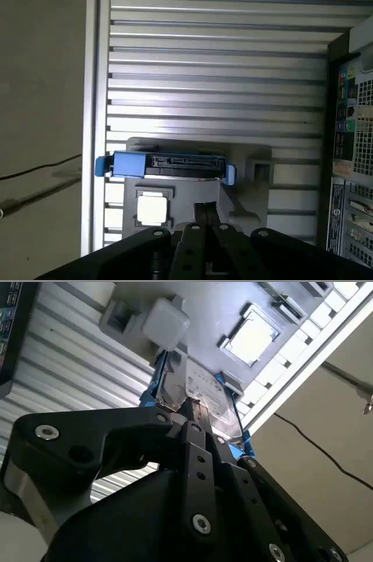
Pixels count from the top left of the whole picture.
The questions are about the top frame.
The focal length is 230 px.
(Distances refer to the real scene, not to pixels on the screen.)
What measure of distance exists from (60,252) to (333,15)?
1460 mm

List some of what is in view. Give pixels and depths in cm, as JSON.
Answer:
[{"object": "small square silver chip", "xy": [152, 209], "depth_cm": 33.2}, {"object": "disk", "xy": [175, 164], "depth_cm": 19.7}]

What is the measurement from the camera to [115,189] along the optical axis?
13.87 inches

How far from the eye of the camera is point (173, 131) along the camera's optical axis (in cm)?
34.7

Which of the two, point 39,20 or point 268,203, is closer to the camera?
point 268,203

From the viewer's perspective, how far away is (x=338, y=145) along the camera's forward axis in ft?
1.023

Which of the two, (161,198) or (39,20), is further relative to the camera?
(39,20)

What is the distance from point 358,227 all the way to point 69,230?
128.8 cm

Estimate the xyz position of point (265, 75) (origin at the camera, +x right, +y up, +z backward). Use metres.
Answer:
(0.117, 0.101, -0.342)

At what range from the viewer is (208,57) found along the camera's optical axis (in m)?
0.343

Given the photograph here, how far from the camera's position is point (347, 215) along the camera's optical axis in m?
0.295

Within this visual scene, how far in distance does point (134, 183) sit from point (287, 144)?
0.771ft

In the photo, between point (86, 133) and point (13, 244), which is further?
point (13, 244)

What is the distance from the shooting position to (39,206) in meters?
1.199

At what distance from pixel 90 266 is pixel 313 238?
36.2 centimetres

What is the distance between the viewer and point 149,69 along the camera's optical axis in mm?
347

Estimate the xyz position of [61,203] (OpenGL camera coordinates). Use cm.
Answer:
(-64.8, -31.7, -119.7)

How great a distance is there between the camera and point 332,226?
0.320m
